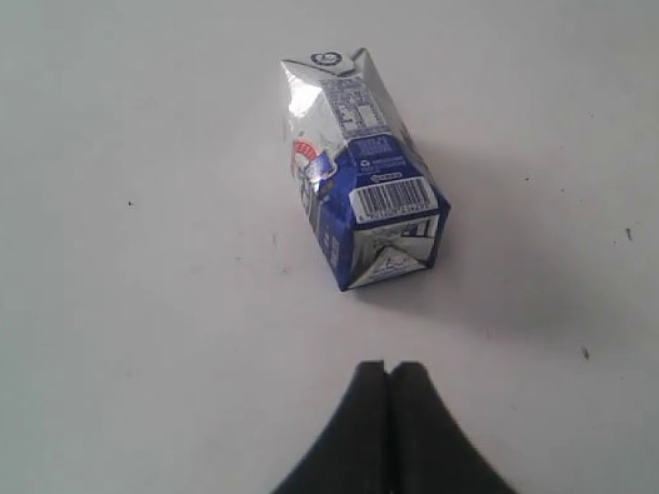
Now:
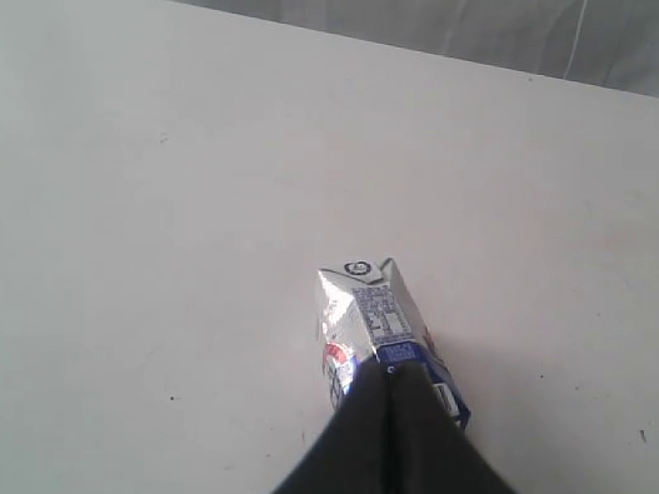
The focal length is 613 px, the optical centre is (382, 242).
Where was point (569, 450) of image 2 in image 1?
[552, 249]
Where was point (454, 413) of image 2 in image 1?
[433, 206]
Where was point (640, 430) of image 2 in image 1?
[627, 229]
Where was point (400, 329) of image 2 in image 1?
[375, 122]
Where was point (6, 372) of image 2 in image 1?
out of view
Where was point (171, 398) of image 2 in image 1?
[129, 203]
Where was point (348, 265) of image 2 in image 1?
[315, 56]
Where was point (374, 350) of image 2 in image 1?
[346, 144]
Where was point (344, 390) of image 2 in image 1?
[314, 188]
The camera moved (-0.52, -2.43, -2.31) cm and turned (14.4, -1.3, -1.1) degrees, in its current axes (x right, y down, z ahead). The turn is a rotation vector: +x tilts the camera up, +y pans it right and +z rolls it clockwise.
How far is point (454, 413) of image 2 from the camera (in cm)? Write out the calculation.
Same point in image 1: (433, 206)
Lens distortion: small
With the camera's turn undone = (433, 206) rotated by (-14.4, 1.3, 1.1) degrees = (447, 363)
Disparity in y = 363 - 413 = -50 px
Pixels from centre = 363 - 242 = 121 px
Depth = (focal length · move down - pixels from centre · move ahead) / disparity = (613 · (-2.43) - 121 · (-2.31)) / (-50) = (-1489.59 - (-279.51)) / (-50) = -1210.08 / (-50) = 24.2 cm
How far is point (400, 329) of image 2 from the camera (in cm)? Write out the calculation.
Same point in image 1: (375, 122)
Lens distortion: small
With the camera's turn undone = (375, 122) rotated by (-14.4, 1.3, 1.1) degrees = (390, 278)
Disparity in y = 278 - 329 = -51 px
Pixels from centre = 278 - 242 = 36 px
Depth = (focal length · move down - pixels from centre · move ahead) / disparity = (613 · (-2.43) - 36 · (-2.31)) / (-51) = (-1489.59 - (-83.16)) / (-51) = -1406.43 / (-51) = 27.6 cm
